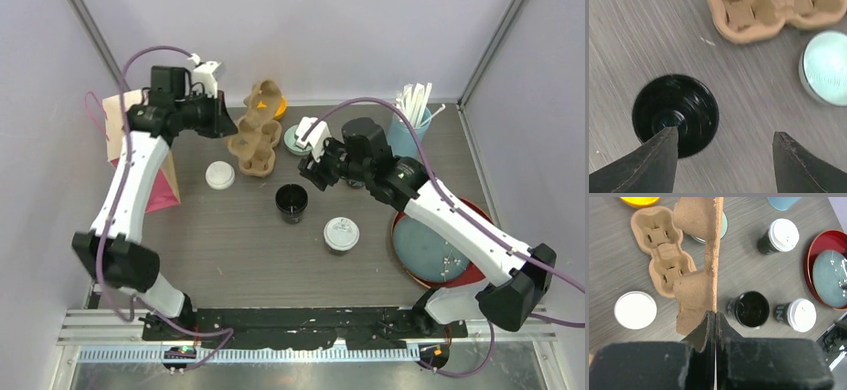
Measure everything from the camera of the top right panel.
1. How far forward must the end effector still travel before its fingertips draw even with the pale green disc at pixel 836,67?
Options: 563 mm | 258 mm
258 mm
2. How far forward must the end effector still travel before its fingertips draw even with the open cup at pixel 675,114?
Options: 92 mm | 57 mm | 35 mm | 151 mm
151 mm
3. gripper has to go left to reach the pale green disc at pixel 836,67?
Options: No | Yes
No
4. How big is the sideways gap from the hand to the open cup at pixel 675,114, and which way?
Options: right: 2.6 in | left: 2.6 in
left: 2.6 in
